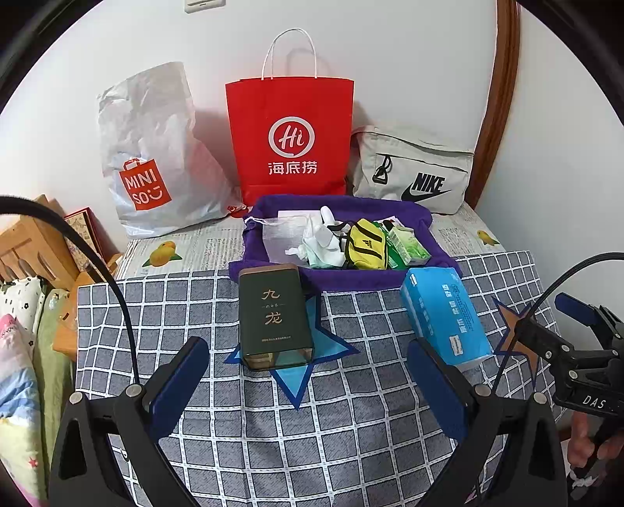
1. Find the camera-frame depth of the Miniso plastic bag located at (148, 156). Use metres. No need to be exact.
The Miniso plastic bag located at (148, 156) has a depth from the camera of 0.29 metres.
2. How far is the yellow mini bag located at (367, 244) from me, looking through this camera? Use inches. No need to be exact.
From the lens, the yellow mini bag located at (367, 244) is about 15 inches away.
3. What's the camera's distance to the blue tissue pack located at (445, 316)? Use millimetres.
The distance from the camera to the blue tissue pack located at (445, 316) is 271 millimetres.
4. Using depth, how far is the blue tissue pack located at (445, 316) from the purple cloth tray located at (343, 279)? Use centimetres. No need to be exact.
The straight-line distance between the blue tissue pack located at (445, 316) and the purple cloth tray located at (343, 279) is 15 centimetres.
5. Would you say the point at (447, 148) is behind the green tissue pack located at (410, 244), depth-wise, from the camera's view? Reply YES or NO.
YES.
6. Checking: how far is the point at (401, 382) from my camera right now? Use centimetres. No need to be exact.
The point at (401, 382) lies at roughly 27 centimetres from the camera.
